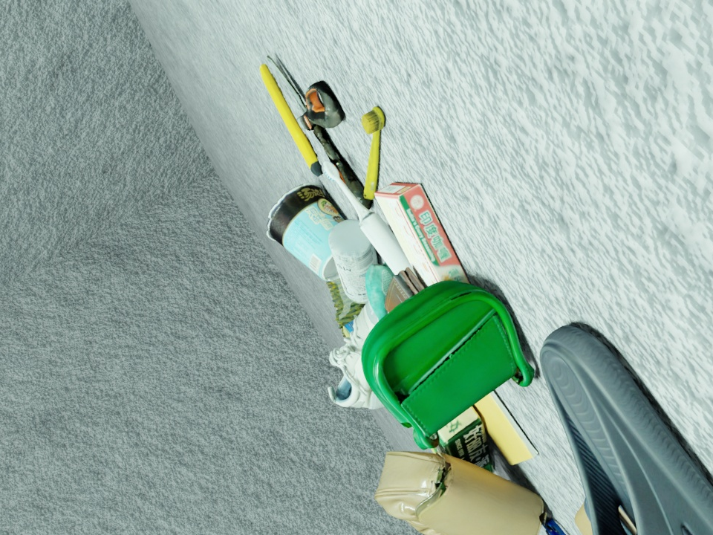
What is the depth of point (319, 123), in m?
0.786
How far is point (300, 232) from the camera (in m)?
0.951
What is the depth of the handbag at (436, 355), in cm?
59.0
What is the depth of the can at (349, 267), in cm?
94.3
